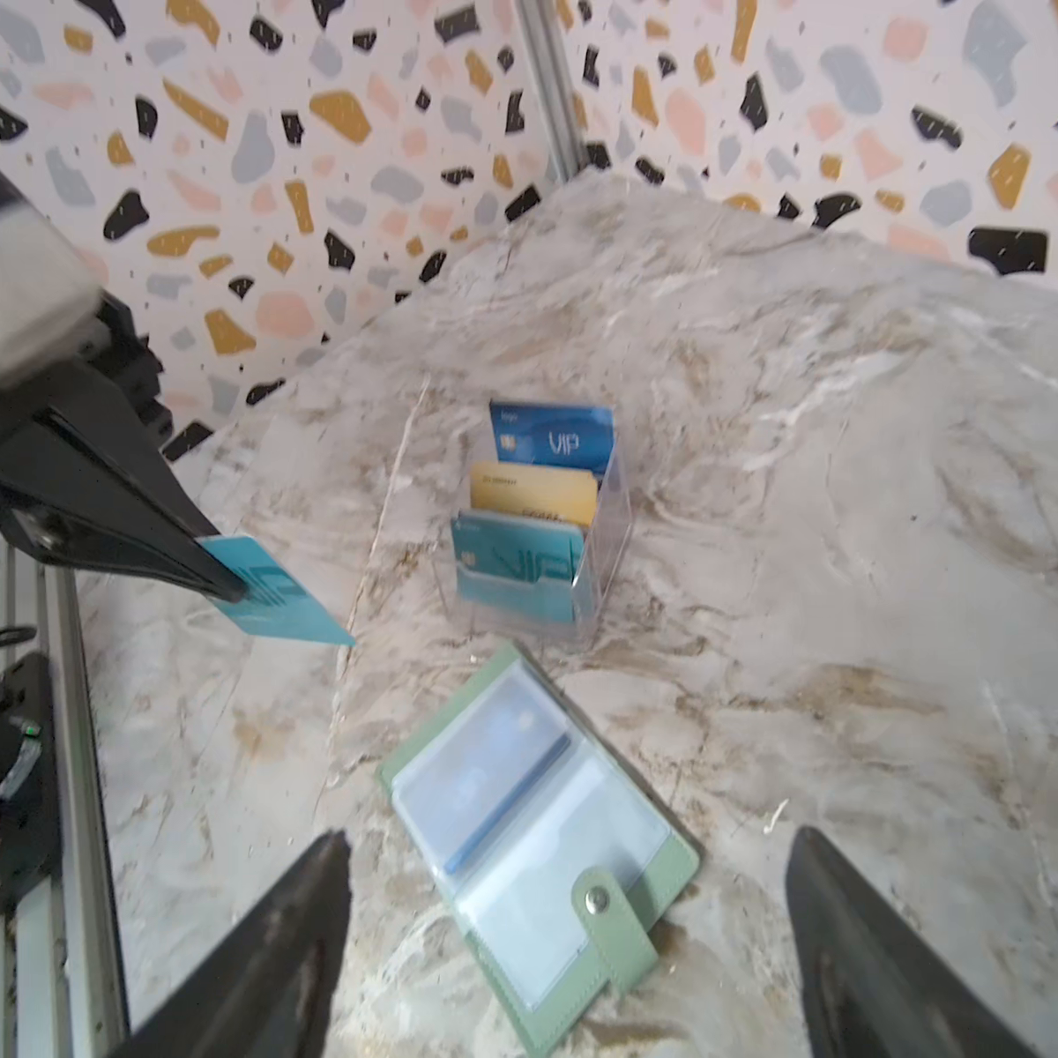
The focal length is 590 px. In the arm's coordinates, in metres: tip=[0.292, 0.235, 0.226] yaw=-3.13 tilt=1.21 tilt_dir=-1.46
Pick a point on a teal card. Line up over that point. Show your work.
Teal card: at (275, 600)
Spot straight below the gripper: (695, 998)
Gap right in the image ≈ -0.121 m
Gap up in the image ≈ 0.101 m
Image right, in the arm's axes = (cos(yaw), sin(yaw)) = (cos(-3.13), sin(-3.13)) = (-1.000, -0.012)
Image up, in the arm's axes = (-sin(yaw), cos(yaw)) = (0.012, -1.000)
Move = gap right × image right + gap up × image up = -0.121 × (-1.000, -0.012) + 0.101 × (0.012, -1.000) = (0.122, -0.100) m
Target = tip + move = (0.292, 0.235) + (0.122, -0.100) = (0.414, 0.135) m
Distance to move = √(0.122² + (-0.100)²) = 0.158 m
Already lined up (within 0.02 m)? 0.158 ≥ 0.02, so no
